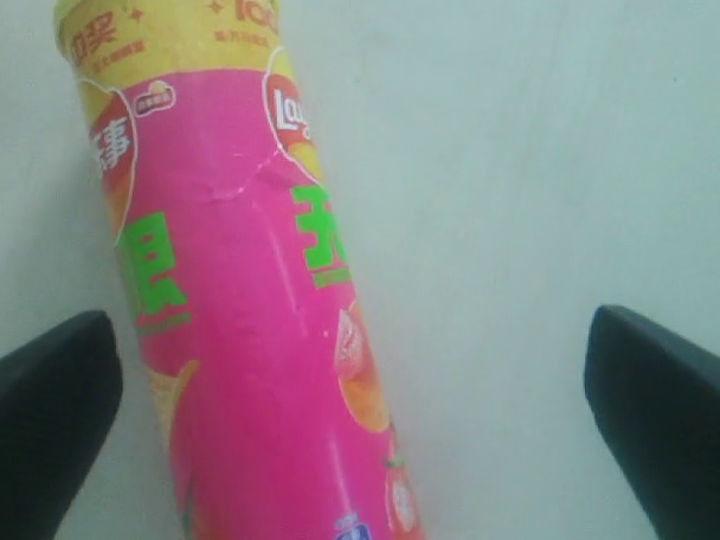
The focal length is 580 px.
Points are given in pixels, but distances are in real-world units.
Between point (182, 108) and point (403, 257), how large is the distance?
101 millimetres

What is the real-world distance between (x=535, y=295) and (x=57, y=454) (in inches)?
6.62

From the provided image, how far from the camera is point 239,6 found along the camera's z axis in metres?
0.152

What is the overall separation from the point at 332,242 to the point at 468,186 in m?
0.081

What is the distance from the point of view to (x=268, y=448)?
0.464 feet

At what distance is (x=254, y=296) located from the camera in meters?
0.144

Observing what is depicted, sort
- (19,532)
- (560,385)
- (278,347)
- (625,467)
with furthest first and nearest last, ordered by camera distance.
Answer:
1. (560,385)
2. (278,347)
3. (625,467)
4. (19,532)

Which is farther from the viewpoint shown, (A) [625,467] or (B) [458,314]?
(B) [458,314]

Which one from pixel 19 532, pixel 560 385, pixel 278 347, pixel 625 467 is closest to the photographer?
pixel 19 532

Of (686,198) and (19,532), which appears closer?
(19,532)

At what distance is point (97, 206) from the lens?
21.6cm

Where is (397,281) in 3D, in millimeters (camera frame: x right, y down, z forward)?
(14, 4, 216)

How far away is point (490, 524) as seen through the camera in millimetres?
206

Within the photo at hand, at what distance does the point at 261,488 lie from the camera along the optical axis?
14.1 cm

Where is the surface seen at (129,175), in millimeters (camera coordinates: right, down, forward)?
(-58, -24, 146)

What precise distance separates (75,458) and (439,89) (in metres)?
0.180

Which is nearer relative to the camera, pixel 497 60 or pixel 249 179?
pixel 249 179

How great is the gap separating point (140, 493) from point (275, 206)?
0.120 meters

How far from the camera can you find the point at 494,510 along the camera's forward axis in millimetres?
207

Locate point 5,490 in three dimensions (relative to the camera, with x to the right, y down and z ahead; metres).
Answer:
(-0.048, 0.030, 0.081)

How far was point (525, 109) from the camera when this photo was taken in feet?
0.743

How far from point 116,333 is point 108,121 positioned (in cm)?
9.0

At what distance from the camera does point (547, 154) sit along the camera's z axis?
22.4 centimetres
